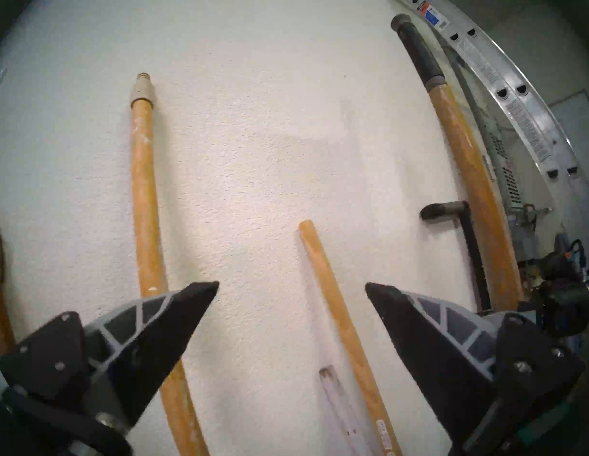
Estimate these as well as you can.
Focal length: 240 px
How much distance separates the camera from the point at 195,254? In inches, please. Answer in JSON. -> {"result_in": 11.6}
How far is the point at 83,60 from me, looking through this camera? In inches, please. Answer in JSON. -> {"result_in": 9.9}
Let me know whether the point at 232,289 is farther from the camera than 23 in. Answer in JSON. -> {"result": false}
